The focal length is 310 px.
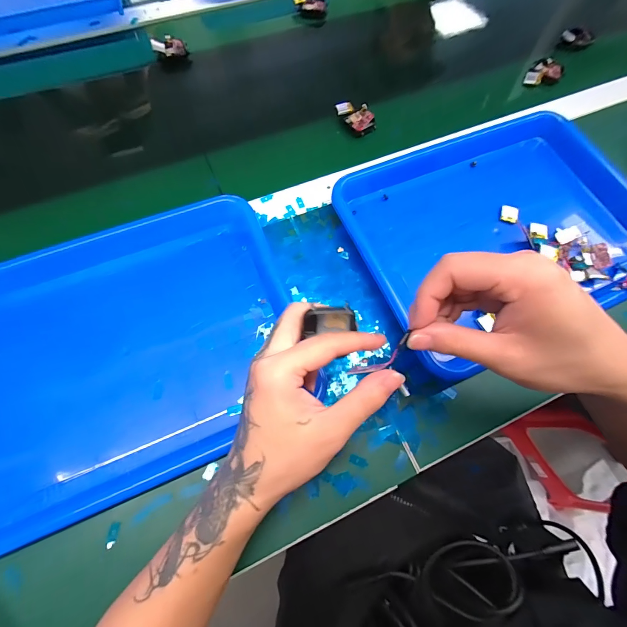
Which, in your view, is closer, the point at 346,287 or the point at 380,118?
the point at 346,287

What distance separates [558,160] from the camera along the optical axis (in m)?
0.407

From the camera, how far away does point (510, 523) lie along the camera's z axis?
403 mm

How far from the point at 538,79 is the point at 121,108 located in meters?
0.845

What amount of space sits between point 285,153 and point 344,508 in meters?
1.634

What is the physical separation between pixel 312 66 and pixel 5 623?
1635 mm

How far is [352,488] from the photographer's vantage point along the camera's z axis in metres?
0.279

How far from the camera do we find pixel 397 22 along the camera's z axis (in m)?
1.031

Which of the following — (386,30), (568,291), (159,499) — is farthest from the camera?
(386,30)

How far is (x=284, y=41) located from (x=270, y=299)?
54.08 inches

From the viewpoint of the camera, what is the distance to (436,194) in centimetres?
38.5

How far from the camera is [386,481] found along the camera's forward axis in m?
0.284

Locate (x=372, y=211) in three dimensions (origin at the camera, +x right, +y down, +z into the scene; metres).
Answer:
(0.070, -0.121, 0.373)

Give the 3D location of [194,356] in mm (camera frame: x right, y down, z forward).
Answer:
(-118, 43, 312)

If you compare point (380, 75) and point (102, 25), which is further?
point (380, 75)

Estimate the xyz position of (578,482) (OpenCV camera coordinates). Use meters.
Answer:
(0.766, 0.488, 0.909)

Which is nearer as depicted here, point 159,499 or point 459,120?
point 159,499

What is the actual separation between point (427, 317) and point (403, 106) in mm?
1357

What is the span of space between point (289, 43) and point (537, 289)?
4.959ft

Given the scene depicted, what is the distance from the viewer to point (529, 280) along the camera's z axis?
0.163m

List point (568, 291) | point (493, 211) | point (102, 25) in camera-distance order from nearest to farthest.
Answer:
1. point (568, 291)
2. point (493, 211)
3. point (102, 25)

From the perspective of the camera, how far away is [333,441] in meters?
0.189

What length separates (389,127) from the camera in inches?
51.63
